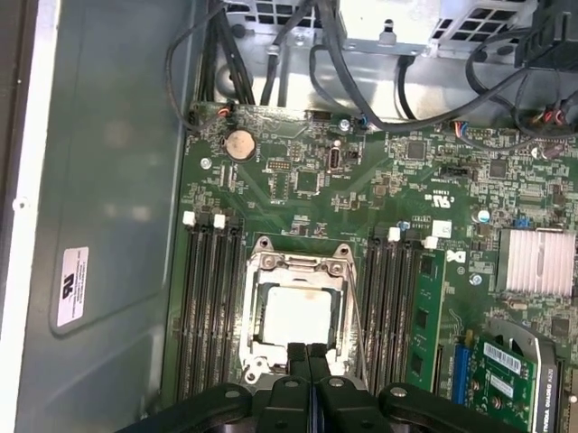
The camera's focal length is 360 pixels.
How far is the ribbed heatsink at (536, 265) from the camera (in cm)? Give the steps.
Actual span ≈ 4.1 cm
Edges: (535, 292), (538, 231)
Span in pixels = sqrt((538 - 535)^2 + (292 - 231)^2) = 61 px
Depth = focal length * actual span / span in pixels = 360 * 4.1 / 61 = 24.2 cm
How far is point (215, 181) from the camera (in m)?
0.252
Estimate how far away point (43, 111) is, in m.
0.105
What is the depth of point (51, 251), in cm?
12.8
